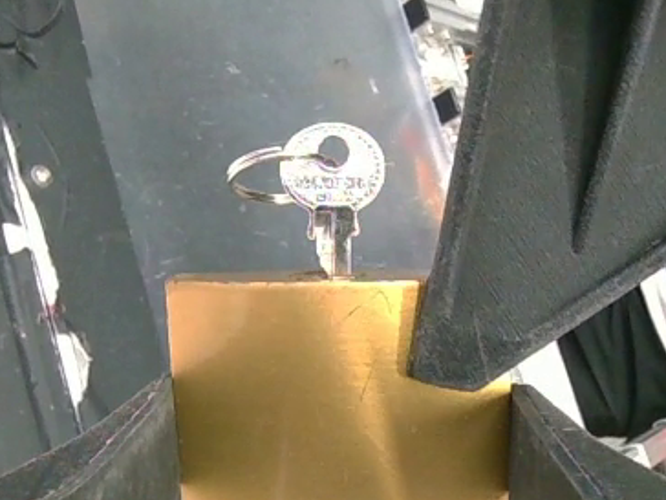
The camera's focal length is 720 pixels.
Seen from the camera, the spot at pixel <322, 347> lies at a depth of 129 millimetres.
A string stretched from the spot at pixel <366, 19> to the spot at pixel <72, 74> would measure 344 millimetres.
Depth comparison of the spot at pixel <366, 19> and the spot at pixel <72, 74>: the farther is the spot at pixel <366, 19>.
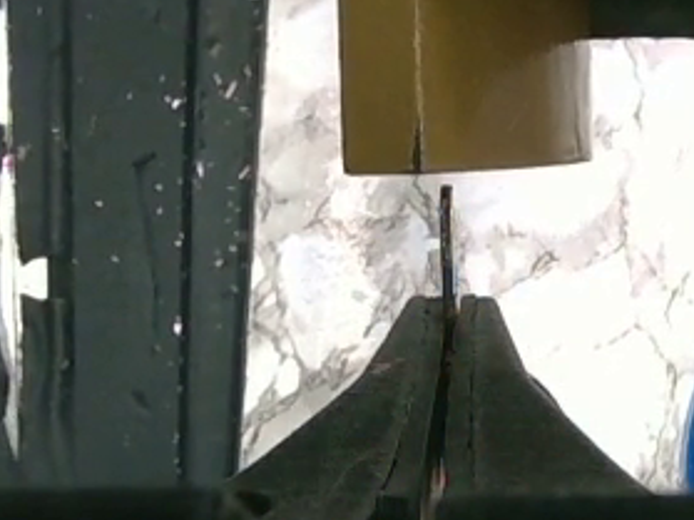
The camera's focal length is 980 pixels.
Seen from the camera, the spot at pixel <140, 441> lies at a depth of 410 millimetres.
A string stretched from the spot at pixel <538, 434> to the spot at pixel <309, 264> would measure 308 millimetres.
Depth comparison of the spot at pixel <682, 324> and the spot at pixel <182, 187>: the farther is the spot at pixel <682, 324>.
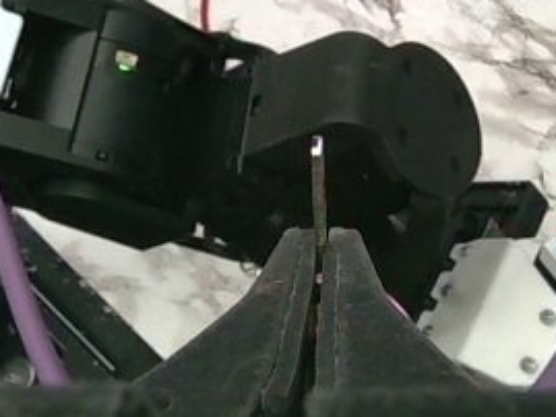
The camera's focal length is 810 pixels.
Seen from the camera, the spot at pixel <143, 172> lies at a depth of 281 millimetres.
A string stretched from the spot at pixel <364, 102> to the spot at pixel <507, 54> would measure 331 millimetres.
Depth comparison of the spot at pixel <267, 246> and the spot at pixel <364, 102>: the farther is the spot at pixel <267, 246>.
